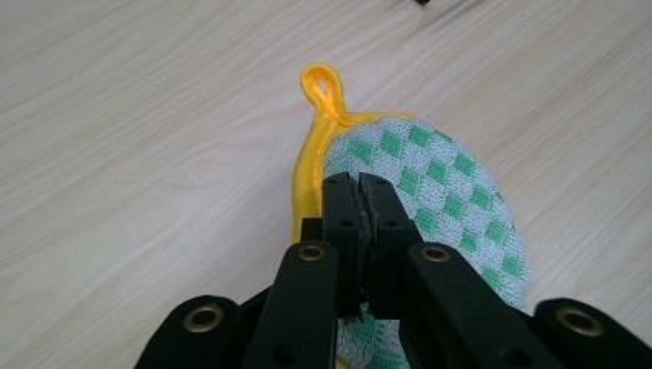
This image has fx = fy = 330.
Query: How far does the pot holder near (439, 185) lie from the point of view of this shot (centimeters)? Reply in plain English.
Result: From the lens, the pot holder near (439, 185) is about 14.7 cm away.
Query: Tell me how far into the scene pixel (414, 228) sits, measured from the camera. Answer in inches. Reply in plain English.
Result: Pixel (414, 228) has a depth from the camera of 3.3 in.
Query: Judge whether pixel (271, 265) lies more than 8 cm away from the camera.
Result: yes
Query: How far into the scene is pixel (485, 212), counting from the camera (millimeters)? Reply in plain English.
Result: Measured from the camera, pixel (485, 212) is 149 mm away.
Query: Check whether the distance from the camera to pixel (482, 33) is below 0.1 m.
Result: no
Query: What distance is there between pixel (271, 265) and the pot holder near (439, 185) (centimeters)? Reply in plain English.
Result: distance from pixel (271, 265) to the pot holder near (439, 185) is roughly 9.5 cm
